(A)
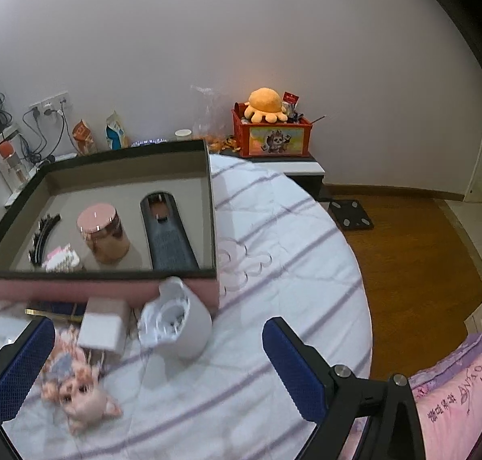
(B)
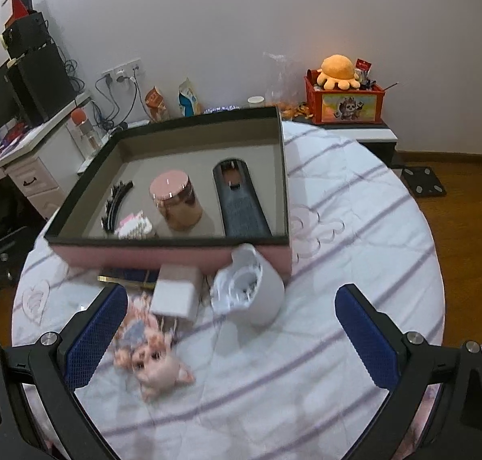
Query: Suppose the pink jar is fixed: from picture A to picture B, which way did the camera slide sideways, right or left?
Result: Left
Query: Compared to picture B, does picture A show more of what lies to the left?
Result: No
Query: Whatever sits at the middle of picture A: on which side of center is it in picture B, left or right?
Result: Right
